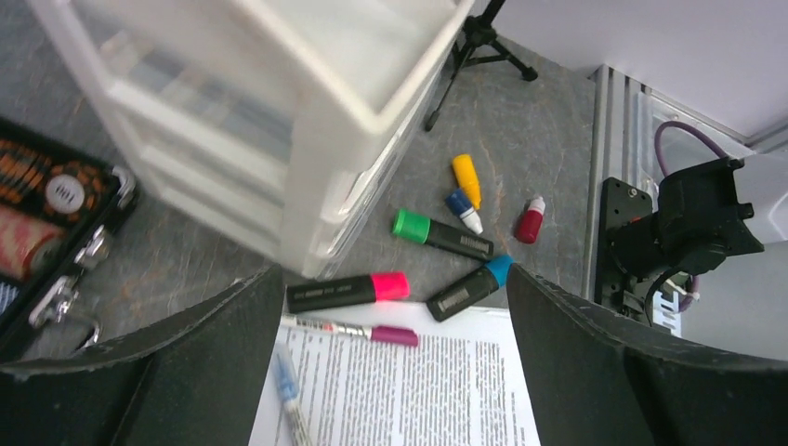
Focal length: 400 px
**Question:** A pointer held at the blue-capped pen at (x=285, y=376) should indicate the yellow cap at (x=464, y=163). Which way in the image does it aim horizontally, left or right?
**Answer:** Right

**Question:** Suppose the picture is mirrored top-to-bottom. Is the yellow cap at (x=464, y=163) then to the right or left of the blue-capped pen at (x=285, y=376)?
**Answer:** Right

